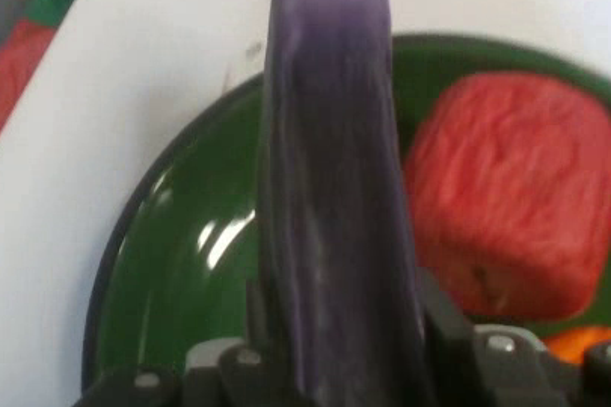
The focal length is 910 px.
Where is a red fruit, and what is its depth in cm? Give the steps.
Location: (513, 163)
Opposite edges: (498, 314), (522, 73)
Span in the image = √((522 - 498)² + (314 - 73)²) = 242 px
Real span ≈ 7.7 cm
Depth = focal length × real span / span in the image = 910 × 7.7 / 242 = 29.0 cm
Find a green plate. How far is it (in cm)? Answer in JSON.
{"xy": [178, 264], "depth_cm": 31.1}
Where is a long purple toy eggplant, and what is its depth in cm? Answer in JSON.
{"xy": [332, 299], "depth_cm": 16.2}
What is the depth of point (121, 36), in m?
0.355
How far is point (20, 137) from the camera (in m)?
0.344
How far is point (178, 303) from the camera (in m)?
0.310
